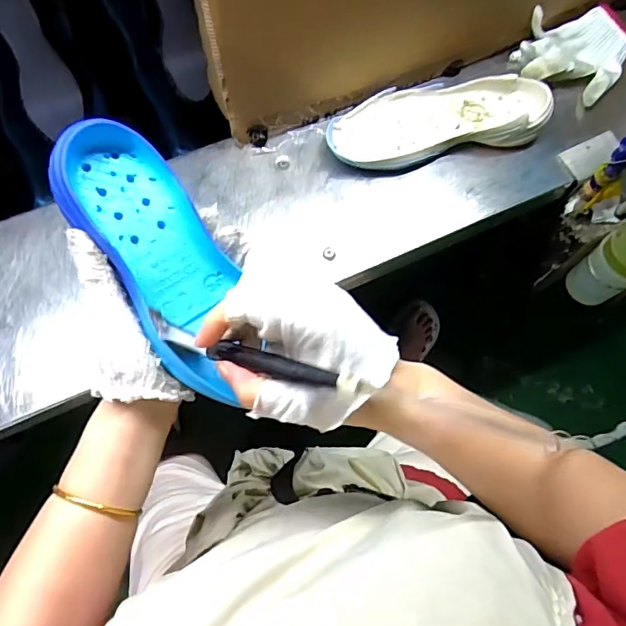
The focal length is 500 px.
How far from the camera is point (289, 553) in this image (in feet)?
0.95

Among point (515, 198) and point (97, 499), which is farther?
point (515, 198)

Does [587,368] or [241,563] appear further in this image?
[587,368]

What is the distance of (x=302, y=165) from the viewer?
64.3cm

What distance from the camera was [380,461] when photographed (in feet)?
1.62

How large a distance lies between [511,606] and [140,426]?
245 mm

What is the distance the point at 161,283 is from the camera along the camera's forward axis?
14.02 inches

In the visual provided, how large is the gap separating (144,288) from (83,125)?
11.4 cm

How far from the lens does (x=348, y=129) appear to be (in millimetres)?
635

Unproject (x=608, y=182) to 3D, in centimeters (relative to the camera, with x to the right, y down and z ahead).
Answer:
(36.0, -15.8, 61.1)

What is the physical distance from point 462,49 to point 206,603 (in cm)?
70.3

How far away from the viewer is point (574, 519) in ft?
0.99

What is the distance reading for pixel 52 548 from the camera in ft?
1.04

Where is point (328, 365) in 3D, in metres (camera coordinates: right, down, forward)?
(0.009, 0.029, 0.277)

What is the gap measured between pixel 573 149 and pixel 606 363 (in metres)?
0.87

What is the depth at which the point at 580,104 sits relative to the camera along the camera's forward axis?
27.47 inches

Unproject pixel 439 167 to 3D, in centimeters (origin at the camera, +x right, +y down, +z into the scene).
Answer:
(16.3, -18.8, 64.8)

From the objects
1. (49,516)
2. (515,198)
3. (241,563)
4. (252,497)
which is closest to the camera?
(241,563)

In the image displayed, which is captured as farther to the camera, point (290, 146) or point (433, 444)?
point (290, 146)

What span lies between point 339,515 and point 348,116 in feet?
1.62

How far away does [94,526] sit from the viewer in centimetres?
32.8

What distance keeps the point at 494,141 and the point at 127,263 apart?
49.3 centimetres

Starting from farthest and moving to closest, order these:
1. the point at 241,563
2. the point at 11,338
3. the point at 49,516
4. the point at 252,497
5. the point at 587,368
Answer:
1. the point at 587,368
2. the point at 11,338
3. the point at 252,497
4. the point at 49,516
5. the point at 241,563
